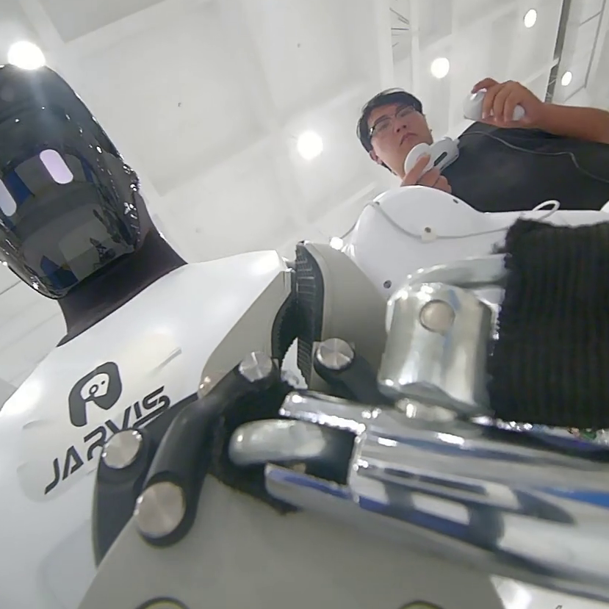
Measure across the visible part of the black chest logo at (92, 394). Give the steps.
Physical size ≈ 3.2 cm
Edge pixels: (68, 411), (120, 376)
Apparent size = √((120 − 68)² + (411 − 376)²) = 63 px
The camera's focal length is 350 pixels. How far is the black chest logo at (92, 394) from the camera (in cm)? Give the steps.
Distance from the camera = focal length × physical size ÷ apparent size = 350 × 3.2 ÷ 63 = 17.8 cm
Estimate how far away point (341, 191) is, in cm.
413.6
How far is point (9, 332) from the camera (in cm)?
327.9
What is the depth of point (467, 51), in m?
3.71
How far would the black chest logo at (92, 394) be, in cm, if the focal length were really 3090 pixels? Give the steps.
Distance from the camera = focal length × physical size ÷ apparent size = 3090 × 3.2 ÷ 63 = 157.0 cm
